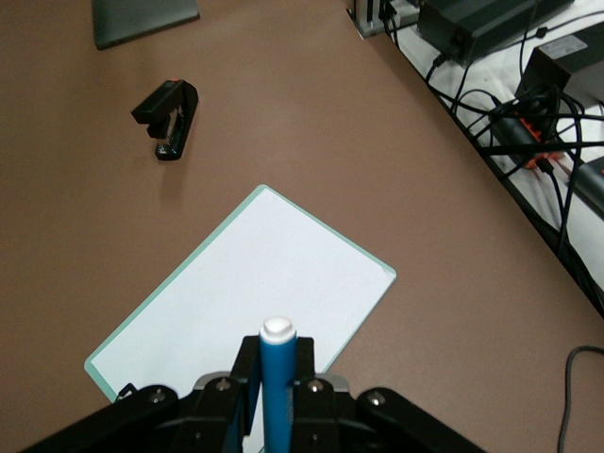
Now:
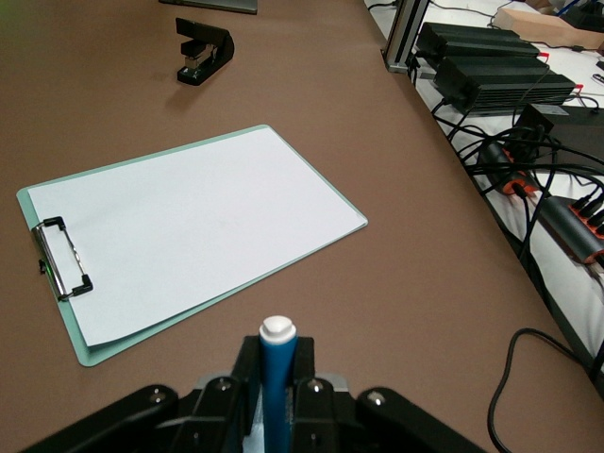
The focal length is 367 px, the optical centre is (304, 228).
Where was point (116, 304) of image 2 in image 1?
out of view
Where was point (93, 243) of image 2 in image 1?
hidden
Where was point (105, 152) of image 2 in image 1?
[133, 287]
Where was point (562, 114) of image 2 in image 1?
[579, 49]
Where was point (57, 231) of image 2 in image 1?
hidden
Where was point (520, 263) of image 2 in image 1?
[560, 262]
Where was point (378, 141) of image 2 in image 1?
[380, 154]
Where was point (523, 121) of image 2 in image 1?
[533, 69]
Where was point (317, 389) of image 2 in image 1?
on the gripper
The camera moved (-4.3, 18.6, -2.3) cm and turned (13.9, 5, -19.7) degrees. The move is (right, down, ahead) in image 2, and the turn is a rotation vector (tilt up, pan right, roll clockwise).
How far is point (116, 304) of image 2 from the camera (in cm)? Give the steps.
In image 1: out of view, so can't triangulate
Depth: about 30.6 cm
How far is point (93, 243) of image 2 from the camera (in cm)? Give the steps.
In image 1: hidden, so can't triangulate
Depth: about 34.5 cm
